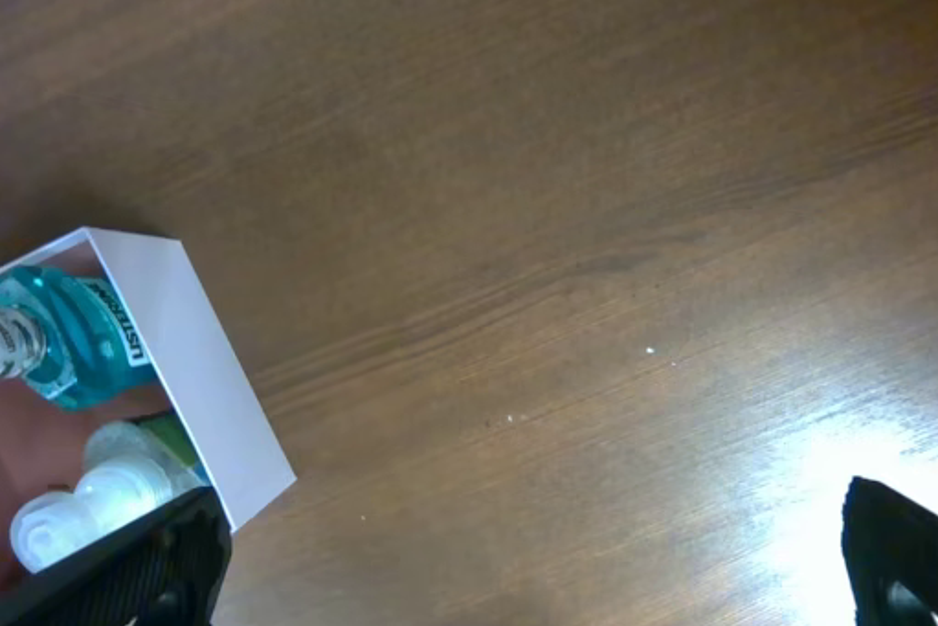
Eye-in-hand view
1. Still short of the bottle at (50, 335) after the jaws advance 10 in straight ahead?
Nope.
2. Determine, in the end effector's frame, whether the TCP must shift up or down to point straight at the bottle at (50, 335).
To aim directly at the bottle at (50, 335), the end effector must shift, in its own frame, down.
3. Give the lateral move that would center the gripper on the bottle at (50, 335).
The left/right gap between the gripper fingers and the bottle at (50, 335) measures 8.8 in left.
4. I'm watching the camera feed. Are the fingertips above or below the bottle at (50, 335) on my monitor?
The fingertips appear below the bottle at (50, 335) in the picture.
